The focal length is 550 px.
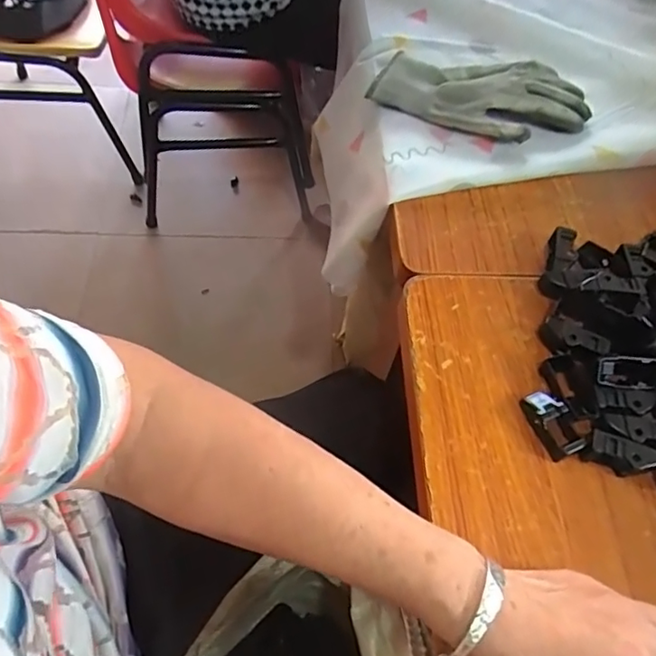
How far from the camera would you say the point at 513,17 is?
2.026ft

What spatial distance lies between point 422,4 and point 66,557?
0.667m

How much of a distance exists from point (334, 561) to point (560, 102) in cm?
47.8

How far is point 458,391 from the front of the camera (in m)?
0.410

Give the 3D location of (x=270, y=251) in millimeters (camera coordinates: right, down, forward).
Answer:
(-124, -165, 1193)

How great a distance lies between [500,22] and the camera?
617 millimetres

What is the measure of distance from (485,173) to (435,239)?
0.319 ft

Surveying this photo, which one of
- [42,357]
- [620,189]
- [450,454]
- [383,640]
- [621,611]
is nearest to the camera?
[42,357]

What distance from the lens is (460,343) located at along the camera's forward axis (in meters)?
0.430

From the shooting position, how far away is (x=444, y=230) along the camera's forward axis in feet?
1.596

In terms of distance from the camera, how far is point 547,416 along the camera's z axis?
0.388 metres

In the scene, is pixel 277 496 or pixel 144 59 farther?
pixel 144 59

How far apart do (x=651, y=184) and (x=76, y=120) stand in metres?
1.010

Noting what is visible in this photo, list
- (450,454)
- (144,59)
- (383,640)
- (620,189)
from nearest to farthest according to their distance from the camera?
(450,454) → (383,640) → (620,189) → (144,59)

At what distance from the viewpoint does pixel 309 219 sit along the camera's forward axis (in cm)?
125.3

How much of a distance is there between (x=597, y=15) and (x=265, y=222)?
836 millimetres

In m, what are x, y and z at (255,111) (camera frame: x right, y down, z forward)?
(-0.131, -0.388, 0.990)

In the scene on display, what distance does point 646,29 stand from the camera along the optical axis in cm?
66.4

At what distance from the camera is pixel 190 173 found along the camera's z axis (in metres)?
1.211

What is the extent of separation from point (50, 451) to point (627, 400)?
0.368 m

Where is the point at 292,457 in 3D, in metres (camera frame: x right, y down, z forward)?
(-0.020, 0.074, 0.313)

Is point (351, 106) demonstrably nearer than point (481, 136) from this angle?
No
